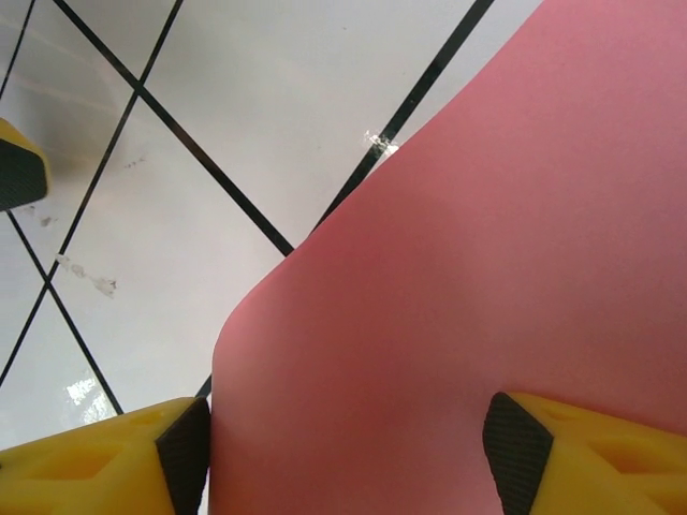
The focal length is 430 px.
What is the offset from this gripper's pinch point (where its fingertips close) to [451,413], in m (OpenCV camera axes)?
(0.022, -0.001, 0.001)

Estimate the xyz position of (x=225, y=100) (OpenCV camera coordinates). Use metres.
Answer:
(-0.038, -0.052, 0.136)

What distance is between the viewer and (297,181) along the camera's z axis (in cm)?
12.2

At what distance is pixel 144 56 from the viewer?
0.158 meters

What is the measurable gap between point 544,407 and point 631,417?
1.7cm

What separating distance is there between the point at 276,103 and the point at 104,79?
94mm

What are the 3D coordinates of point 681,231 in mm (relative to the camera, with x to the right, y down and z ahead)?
(63, -6, 78)

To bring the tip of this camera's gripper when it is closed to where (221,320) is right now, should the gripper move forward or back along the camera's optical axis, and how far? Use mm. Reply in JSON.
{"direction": "forward", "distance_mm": 44}

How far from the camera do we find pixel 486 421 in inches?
3.75

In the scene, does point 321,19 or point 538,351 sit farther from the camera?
point 321,19

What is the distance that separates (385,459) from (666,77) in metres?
0.098

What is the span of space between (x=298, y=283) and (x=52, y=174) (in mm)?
148

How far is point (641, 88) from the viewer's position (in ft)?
0.265

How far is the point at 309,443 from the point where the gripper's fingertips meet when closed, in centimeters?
2.3

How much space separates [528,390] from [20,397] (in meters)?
0.231

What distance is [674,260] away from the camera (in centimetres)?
7.8

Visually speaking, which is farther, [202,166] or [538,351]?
[202,166]

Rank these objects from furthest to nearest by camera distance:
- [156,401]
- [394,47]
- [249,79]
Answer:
1. [156,401]
2. [249,79]
3. [394,47]

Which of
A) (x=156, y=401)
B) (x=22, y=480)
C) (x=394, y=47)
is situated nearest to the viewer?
(x=22, y=480)

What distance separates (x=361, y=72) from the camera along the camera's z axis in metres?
0.112

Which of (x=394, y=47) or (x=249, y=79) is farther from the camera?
(x=249, y=79)

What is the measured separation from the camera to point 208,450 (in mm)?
94

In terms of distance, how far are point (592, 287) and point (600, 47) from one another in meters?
0.048

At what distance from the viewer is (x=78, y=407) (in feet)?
0.587

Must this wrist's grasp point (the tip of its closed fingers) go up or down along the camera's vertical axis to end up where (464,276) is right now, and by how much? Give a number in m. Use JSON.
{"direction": "up", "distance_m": 0.031}

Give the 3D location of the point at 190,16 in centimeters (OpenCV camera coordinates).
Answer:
(-5.3, -8.5, 14.5)

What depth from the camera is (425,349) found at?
0.099 m
